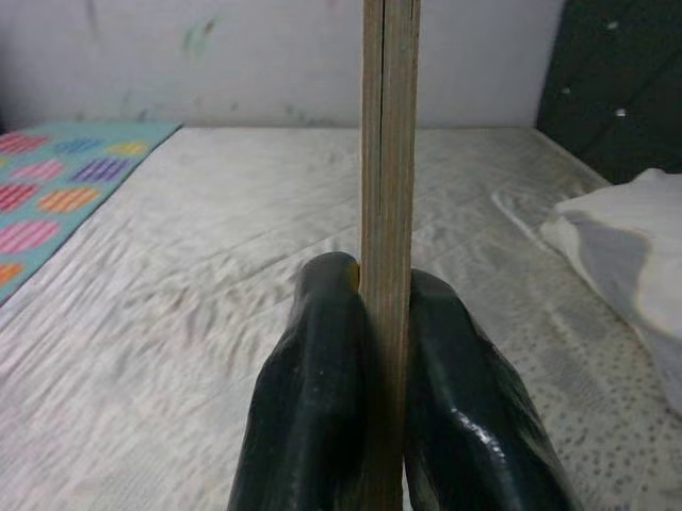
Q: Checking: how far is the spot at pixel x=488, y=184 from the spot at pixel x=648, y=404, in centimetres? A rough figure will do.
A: Roughly 67cm.
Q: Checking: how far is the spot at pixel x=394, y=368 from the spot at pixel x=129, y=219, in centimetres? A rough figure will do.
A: Roughly 98cm.
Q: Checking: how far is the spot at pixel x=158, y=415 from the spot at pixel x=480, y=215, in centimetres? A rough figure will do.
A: Roughly 75cm.
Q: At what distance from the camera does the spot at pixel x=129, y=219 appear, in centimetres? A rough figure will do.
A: Roughly 94cm.
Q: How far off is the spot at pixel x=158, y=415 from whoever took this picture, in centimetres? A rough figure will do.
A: Roughly 52cm.
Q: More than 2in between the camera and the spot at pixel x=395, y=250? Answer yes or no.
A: Yes.
